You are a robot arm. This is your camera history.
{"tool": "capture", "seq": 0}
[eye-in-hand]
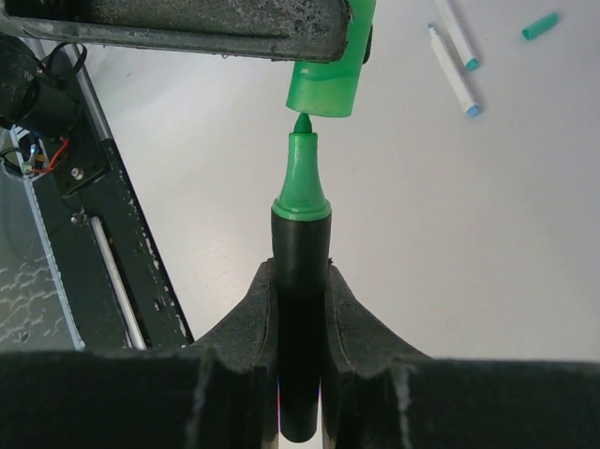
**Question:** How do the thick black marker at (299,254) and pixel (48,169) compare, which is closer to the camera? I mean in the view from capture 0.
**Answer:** The thick black marker at (299,254).

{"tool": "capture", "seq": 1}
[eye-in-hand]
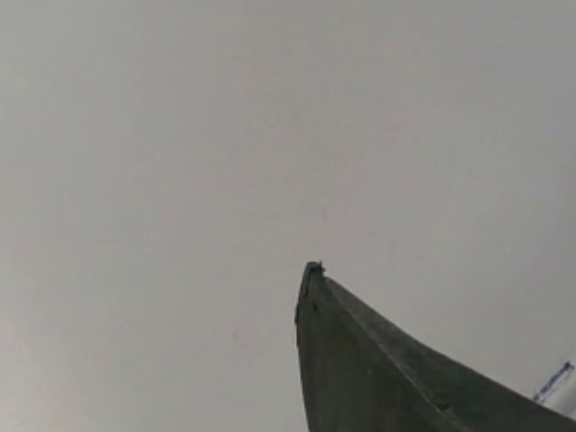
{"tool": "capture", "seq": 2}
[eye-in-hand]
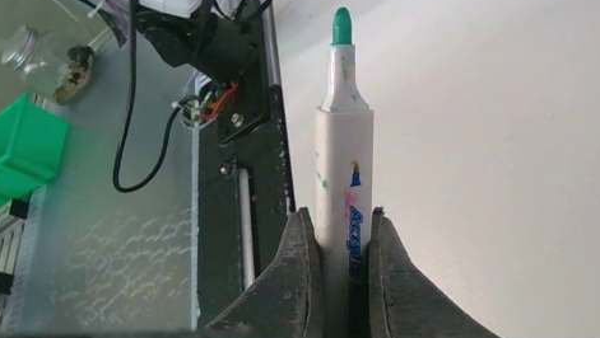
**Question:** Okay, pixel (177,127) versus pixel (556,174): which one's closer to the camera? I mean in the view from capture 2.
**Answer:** Pixel (556,174).

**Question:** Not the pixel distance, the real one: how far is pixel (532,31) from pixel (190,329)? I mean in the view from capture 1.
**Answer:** ~19 cm.

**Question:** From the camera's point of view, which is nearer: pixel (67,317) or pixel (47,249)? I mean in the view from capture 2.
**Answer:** Pixel (67,317).

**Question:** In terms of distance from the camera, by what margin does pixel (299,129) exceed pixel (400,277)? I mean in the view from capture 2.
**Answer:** ~44 cm.

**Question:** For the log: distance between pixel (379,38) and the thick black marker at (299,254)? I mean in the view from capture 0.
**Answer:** ~39 cm.

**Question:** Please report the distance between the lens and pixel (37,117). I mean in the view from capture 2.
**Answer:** ~87 cm.

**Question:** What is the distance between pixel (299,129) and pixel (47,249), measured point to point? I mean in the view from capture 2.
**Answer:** ~44 cm.

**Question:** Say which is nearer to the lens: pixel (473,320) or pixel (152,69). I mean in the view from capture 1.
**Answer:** Pixel (473,320).

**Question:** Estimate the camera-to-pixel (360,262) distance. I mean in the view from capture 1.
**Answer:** ~36 cm.

